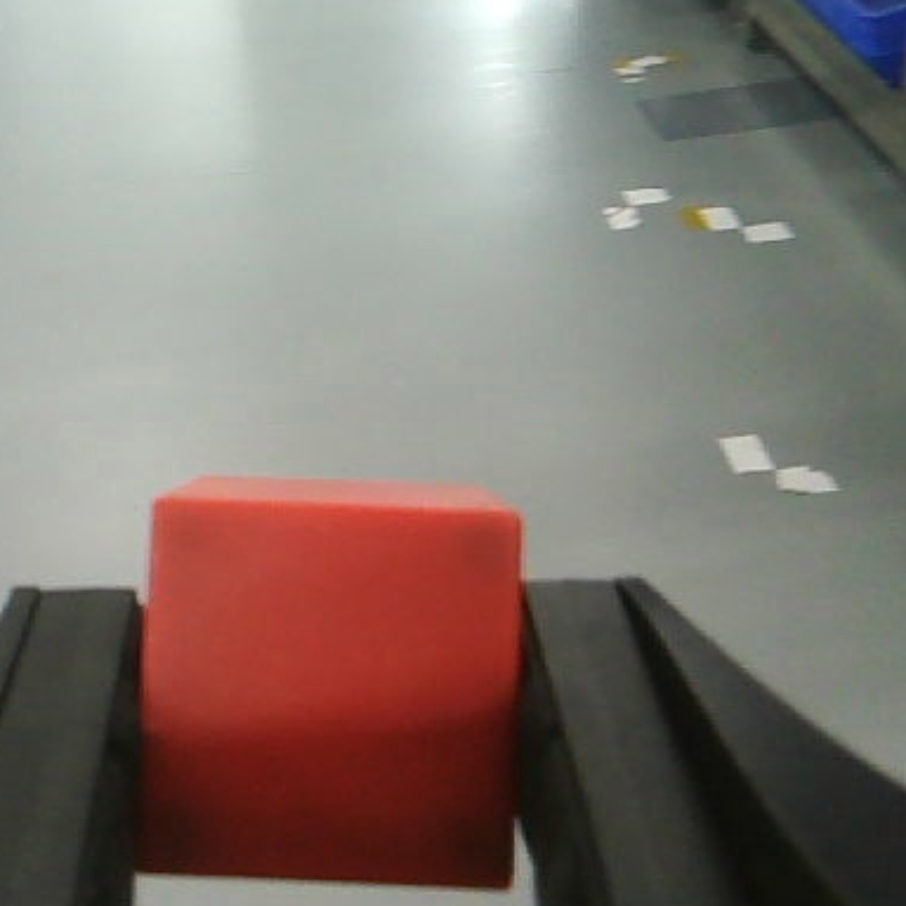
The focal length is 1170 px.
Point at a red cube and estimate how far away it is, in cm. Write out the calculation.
Position in the image: (336, 619)
Opposite edges: (322, 878), (338, 482)
Size in the image = sqrt((338 - 322)**2 + (878 - 482)**2) = 396 px
Physical size ~ 3.8 cm
Distance = focal length * physical size / size in the image = 1170 * 3.8 / 396 = 11.2 cm
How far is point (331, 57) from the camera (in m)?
2.70
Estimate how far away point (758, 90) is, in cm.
233.3
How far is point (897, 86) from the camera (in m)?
1.93
